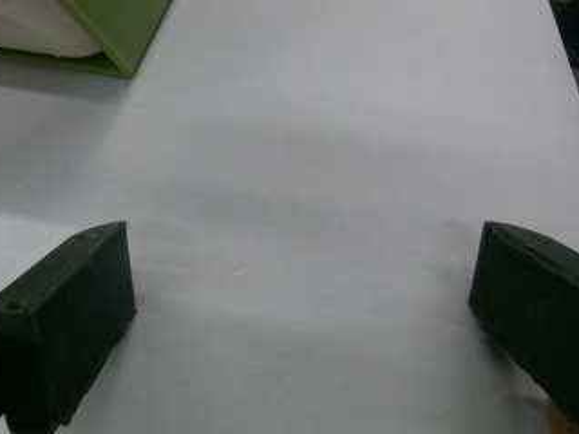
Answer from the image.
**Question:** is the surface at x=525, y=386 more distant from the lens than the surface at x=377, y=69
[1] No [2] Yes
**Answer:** 1

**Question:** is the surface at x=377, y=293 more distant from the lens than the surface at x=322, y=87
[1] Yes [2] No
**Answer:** 2

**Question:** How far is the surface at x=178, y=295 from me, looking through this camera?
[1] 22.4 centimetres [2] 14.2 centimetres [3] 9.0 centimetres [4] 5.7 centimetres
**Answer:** 3

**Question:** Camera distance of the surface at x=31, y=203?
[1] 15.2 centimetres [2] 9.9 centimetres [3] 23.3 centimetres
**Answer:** 2

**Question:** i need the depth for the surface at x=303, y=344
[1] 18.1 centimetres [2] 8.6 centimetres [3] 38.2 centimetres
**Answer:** 2

